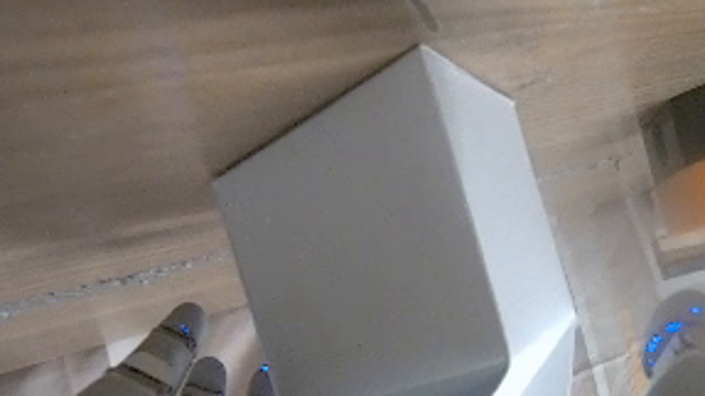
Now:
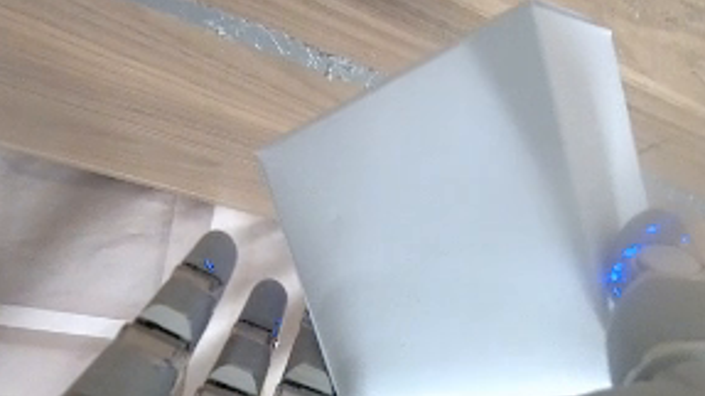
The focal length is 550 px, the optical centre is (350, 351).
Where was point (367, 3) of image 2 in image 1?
[145, 247]
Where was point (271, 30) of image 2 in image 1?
[62, 289]
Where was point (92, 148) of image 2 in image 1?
out of view
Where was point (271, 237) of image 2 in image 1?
hidden
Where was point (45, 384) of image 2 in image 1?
out of view
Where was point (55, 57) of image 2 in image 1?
out of view
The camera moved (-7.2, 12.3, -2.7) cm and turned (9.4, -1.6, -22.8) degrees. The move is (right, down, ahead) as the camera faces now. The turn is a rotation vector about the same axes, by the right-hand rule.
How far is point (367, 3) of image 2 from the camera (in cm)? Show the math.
Same point in image 1: (145, 247)
Lens distortion: small, but non-square pixels can throw off triangulation
Depth ≈ 26.4 cm
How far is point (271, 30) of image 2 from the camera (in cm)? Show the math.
Same point in image 1: (62, 289)
Lens distortion: small, but non-square pixels can throw off triangulation
Depth ≈ 28.9 cm
